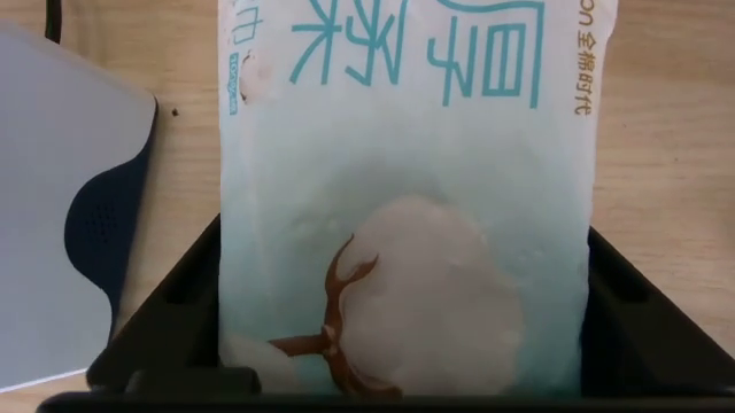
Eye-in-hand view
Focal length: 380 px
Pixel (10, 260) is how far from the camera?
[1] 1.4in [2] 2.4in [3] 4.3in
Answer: [3] 4.3in
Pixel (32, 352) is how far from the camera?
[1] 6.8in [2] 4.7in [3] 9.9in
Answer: [2] 4.7in
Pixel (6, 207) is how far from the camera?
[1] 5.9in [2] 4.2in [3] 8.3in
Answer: [2] 4.2in
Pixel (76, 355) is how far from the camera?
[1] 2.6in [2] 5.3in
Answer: [2] 5.3in
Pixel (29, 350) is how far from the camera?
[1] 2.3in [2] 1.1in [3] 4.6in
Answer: [3] 4.6in
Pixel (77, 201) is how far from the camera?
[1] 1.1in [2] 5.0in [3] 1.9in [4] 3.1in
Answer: [2] 5.0in
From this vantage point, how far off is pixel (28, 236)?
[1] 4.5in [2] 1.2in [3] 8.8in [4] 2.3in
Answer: [1] 4.5in
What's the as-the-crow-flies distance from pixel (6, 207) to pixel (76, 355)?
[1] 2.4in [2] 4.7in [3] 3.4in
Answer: [1] 2.4in
